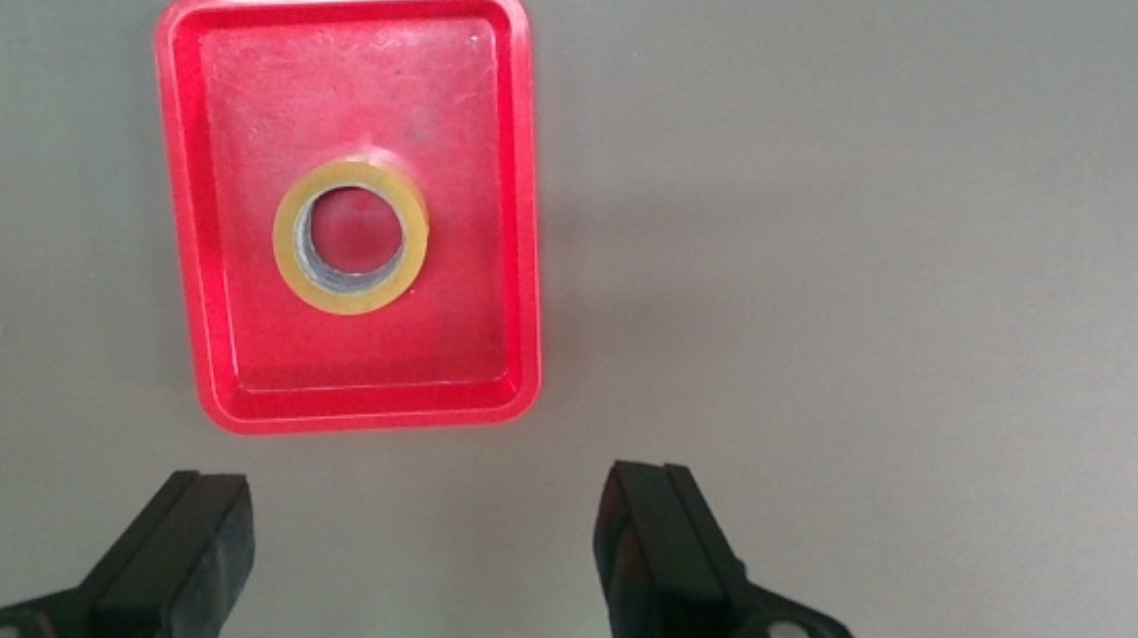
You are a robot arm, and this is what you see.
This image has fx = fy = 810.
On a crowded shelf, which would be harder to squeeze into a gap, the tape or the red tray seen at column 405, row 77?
The red tray.
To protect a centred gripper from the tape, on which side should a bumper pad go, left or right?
Left.
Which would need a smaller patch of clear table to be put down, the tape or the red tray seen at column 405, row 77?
The tape.
